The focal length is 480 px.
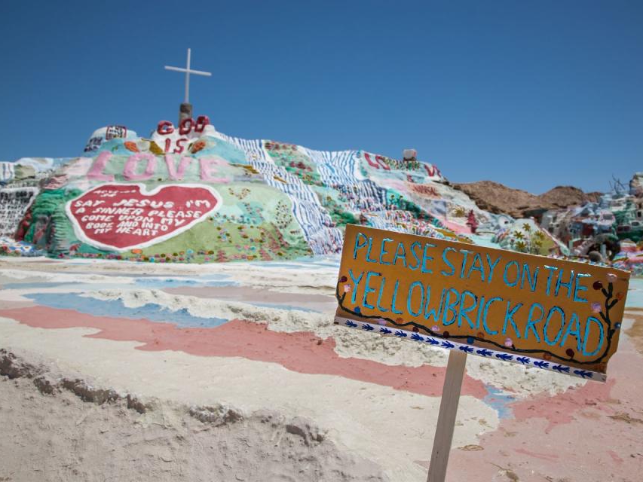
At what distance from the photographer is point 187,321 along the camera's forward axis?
6.80m

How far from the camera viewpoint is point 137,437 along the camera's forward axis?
10.7 feet

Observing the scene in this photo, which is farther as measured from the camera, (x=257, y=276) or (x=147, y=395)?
(x=257, y=276)

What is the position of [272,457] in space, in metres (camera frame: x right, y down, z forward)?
(-0.30, 1.34, 3.00)

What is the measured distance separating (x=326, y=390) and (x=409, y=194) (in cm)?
2669

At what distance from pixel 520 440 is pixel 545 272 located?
5.70ft

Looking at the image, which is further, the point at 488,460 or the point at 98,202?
the point at 98,202

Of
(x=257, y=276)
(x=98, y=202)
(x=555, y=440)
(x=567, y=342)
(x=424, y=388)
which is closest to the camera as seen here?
(x=567, y=342)

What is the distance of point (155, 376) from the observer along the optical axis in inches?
167

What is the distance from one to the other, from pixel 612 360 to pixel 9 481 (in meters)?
6.22

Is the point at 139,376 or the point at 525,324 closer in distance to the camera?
the point at 525,324

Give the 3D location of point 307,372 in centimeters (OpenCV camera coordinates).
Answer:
(-14, 132, 487)

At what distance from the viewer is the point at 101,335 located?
5.75 meters

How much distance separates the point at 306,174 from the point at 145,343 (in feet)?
76.4

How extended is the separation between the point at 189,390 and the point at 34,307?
461cm

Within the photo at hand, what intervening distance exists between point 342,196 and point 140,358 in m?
22.3

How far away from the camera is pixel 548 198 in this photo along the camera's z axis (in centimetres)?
5884

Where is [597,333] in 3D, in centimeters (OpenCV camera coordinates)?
(140, 47, 246)

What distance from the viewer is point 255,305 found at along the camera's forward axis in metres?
8.06

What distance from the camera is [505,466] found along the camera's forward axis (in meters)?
3.18

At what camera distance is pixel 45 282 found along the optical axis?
1004 cm

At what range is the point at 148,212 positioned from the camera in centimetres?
1770

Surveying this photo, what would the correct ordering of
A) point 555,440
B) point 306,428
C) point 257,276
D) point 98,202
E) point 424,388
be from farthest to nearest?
1. point 98,202
2. point 257,276
3. point 424,388
4. point 555,440
5. point 306,428
